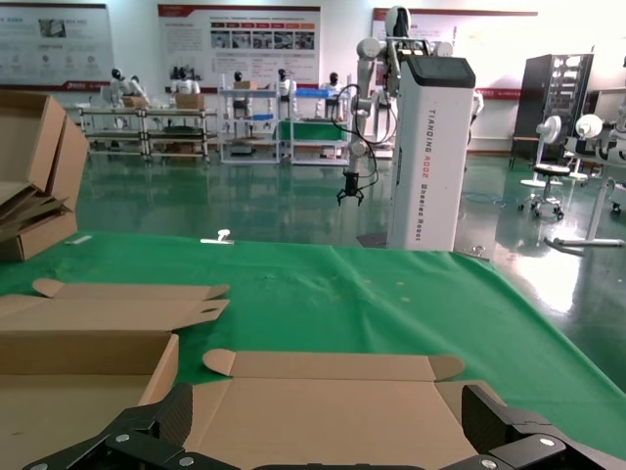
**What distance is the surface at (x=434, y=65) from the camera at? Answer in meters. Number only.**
1.549

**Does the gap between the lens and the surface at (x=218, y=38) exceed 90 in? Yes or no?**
yes

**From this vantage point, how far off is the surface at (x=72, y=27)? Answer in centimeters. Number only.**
547.5

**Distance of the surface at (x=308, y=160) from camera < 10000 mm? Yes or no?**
yes

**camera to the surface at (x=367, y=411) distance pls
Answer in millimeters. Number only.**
389

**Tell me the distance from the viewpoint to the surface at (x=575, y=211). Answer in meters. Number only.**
3.860

